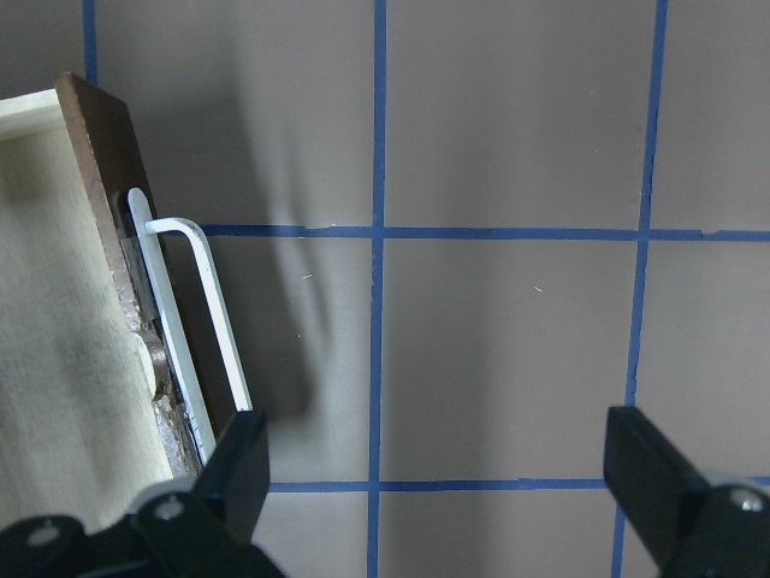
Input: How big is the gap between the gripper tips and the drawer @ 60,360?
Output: 326 mm
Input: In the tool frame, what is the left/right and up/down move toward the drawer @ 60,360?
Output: left: 243 mm and down: 57 mm
